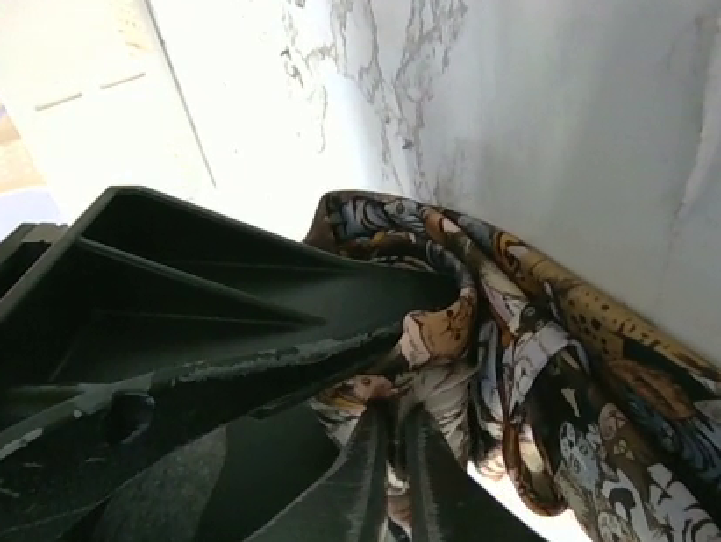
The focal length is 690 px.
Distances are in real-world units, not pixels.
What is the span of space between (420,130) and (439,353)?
0.169 ft

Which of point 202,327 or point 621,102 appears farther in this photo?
point 202,327

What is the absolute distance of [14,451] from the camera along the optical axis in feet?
0.30

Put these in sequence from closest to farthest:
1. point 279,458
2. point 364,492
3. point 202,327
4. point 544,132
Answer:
1. point 364,492
2. point 544,132
3. point 202,327
4. point 279,458

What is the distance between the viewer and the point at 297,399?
0.428 feet

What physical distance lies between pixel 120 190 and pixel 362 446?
0.258ft

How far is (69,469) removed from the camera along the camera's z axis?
0.10 metres

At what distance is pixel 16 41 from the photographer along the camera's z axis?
37.3 centimetres

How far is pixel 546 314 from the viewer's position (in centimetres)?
12.5

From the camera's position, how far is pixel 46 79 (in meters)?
0.39

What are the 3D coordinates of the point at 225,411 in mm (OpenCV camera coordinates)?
(-23, 24, 119)

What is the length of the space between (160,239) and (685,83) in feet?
0.37

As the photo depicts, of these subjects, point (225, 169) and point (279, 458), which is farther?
point (225, 169)

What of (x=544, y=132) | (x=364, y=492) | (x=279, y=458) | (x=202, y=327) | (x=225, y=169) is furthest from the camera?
(x=225, y=169)

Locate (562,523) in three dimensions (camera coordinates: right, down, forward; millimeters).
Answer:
(51, 64, 166)

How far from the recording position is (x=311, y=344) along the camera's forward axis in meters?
0.13

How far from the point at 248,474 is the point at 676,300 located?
0.10 m

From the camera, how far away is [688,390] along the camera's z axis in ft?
0.32

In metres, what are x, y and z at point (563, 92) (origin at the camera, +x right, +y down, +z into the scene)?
(0.031, -0.027, 0.106)

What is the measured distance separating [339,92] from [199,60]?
167mm

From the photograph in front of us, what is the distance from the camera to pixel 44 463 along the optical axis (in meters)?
0.10

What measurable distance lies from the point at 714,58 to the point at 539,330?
57 mm

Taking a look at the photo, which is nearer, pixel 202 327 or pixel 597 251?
pixel 597 251
